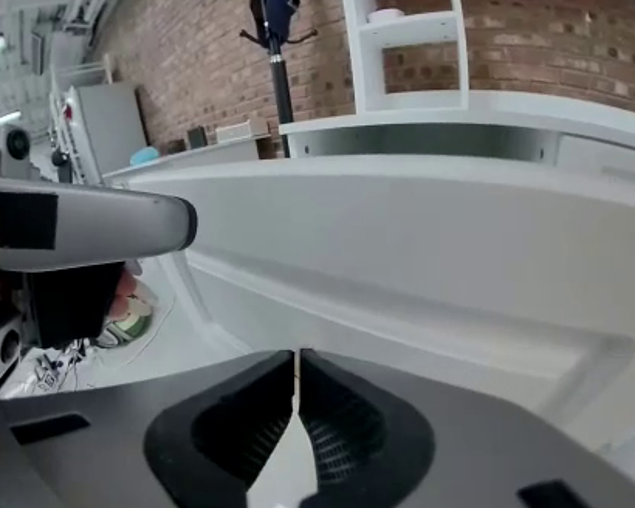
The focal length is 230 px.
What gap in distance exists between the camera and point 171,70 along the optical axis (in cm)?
122.4

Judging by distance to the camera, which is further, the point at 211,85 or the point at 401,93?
the point at 211,85

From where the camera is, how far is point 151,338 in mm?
893

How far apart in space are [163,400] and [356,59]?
2.465 ft

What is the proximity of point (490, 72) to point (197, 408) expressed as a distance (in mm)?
1045

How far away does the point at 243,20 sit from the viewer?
839 millimetres

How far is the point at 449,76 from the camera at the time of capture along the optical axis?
0.645m

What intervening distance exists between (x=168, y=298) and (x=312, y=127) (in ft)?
3.844

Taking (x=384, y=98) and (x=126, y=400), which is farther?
(x=384, y=98)

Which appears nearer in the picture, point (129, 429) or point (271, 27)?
point (129, 429)

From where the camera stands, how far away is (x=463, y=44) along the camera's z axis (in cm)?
38.7

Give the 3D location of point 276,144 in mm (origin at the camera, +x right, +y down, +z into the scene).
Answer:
(-213, -580, 1153)

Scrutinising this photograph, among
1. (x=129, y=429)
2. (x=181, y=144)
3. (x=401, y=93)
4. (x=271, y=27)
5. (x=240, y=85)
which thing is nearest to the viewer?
(x=129, y=429)

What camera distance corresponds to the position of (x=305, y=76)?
2.922 ft

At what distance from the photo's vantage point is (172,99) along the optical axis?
1.363 meters

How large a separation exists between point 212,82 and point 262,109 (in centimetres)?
44.1

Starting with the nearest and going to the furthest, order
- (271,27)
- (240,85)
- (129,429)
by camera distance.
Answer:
1. (129,429)
2. (271,27)
3. (240,85)

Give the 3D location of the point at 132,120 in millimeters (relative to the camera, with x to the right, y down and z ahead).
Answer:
(-1636, -1179, 1526)

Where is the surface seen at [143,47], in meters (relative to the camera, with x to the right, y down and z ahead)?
(-1.435, -1.723, 1.225)

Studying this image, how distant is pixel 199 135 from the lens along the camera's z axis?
119.4 centimetres

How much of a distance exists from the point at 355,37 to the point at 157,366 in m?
1.329

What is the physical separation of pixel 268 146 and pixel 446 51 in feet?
3.080

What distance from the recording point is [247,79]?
1027mm
